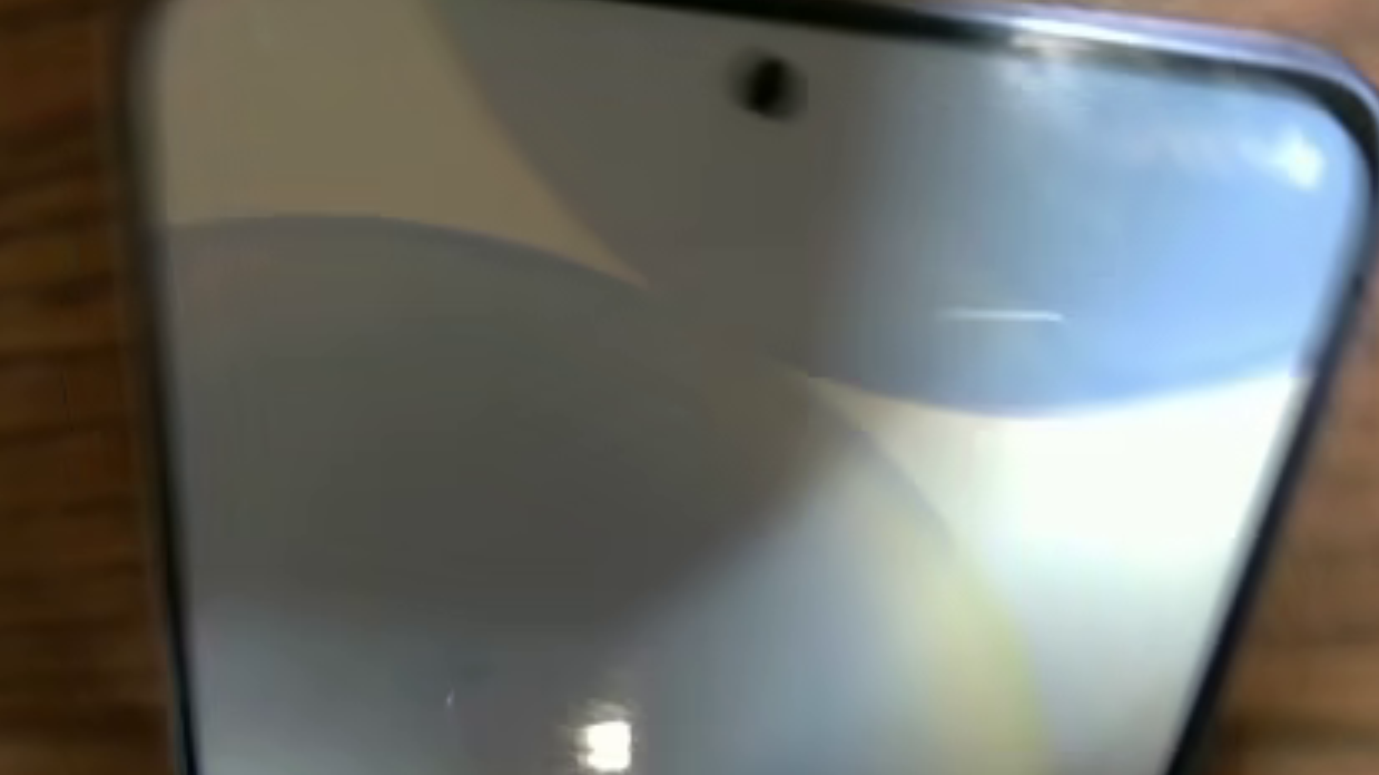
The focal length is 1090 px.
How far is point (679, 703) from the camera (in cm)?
7.7
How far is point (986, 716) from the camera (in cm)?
7.7
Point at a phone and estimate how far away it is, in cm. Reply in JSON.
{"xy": [742, 325], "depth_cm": 6.5}
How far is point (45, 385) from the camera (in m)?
0.077
